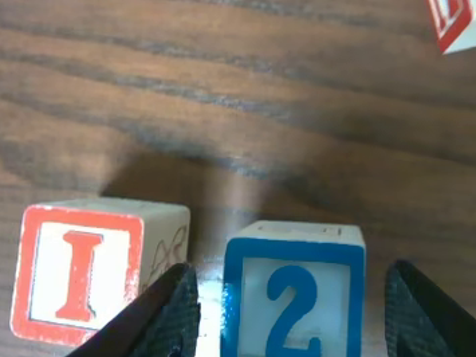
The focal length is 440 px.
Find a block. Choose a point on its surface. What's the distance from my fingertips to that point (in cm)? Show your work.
Where the fingertips would meet: at (284, 297), depth ≈ 9.5 cm
Block: at (294, 262), depth ≈ 9.1 cm
Forward = object depth − fingertip depth = 9.1 − 9.5 = -0.4 cm
Right of the fingertips ≈ 0.2 cm
Down from the fingertips ≈ -0.9 cm
Straight-line distance = √(forward² + right² + down²) = √((-0.4)² + 0.2² + (-0.9)²) = 1.0 cm
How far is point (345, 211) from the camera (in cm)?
12.0
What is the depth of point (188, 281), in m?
0.092
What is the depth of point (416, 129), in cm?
11.9
